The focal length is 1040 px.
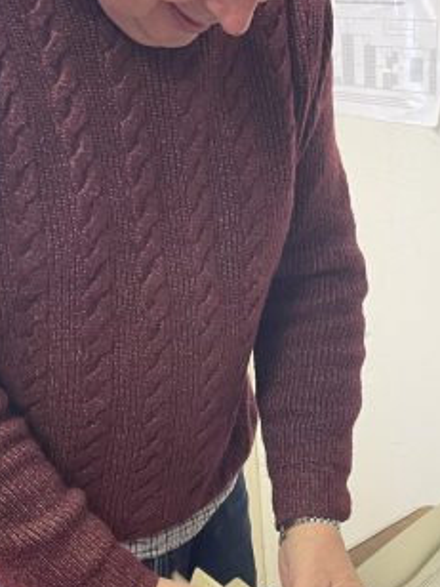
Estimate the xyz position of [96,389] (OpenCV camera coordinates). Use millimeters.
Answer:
(-109, 86, 924)

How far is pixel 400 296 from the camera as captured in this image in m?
1.70

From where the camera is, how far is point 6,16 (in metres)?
0.84

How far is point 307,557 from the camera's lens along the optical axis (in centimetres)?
102

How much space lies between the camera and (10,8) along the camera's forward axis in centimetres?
84

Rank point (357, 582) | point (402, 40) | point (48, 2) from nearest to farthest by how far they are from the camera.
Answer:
1. point (48, 2)
2. point (357, 582)
3. point (402, 40)

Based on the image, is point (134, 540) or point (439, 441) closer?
point (134, 540)

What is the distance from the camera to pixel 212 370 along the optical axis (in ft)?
3.26

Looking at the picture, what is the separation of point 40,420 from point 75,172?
223mm

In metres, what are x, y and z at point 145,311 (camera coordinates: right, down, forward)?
(-0.07, 0.02, 0.92)

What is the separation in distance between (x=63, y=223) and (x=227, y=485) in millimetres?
418

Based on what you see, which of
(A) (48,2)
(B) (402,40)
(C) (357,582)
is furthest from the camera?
(B) (402,40)

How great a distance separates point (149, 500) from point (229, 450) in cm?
16

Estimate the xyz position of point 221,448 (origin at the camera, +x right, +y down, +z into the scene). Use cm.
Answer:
(0, 16, 110)

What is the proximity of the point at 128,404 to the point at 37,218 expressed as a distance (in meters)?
0.20

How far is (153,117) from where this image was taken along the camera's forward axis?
912 millimetres

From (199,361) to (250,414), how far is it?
0.82 ft

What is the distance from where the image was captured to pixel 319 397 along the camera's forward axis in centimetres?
114

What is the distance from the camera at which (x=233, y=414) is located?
110 centimetres

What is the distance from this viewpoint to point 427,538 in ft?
3.91

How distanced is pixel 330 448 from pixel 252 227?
0.93 feet

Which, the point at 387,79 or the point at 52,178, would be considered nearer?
the point at 52,178

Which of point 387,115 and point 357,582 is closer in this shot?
point 357,582
